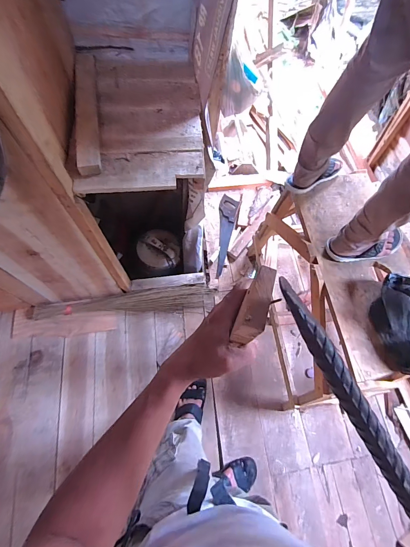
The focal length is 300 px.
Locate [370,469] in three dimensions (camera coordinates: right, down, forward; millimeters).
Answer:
(662, 772, 1229)

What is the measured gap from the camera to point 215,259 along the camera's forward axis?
5.118ft

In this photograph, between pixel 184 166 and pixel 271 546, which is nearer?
pixel 271 546

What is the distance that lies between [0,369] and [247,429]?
3.585 feet

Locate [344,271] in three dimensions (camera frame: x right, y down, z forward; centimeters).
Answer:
(41.8, -1.1, 87.3)

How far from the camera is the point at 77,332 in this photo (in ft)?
4.75

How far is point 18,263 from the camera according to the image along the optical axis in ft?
3.42

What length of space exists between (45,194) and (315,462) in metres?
1.36

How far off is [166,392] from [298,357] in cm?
115.9

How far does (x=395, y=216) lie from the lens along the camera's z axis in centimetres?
62.5

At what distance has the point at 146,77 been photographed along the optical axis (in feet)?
3.14

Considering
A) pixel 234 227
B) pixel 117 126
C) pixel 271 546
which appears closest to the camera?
pixel 271 546

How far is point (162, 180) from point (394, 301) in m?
0.69

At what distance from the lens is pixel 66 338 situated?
1.44 metres

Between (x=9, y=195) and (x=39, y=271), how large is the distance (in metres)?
0.48

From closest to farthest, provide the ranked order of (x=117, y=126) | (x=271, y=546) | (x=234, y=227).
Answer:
(x=271, y=546) < (x=117, y=126) < (x=234, y=227)

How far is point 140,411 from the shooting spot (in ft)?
1.20

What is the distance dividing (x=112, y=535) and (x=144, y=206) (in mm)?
1462

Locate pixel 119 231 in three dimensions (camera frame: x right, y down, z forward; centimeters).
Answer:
(-46.3, -23.8, 163.8)

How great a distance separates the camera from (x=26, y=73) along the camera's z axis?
1.914ft

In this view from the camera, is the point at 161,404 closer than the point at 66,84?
Yes

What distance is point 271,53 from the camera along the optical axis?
88.77 inches

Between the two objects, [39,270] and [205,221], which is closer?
[39,270]
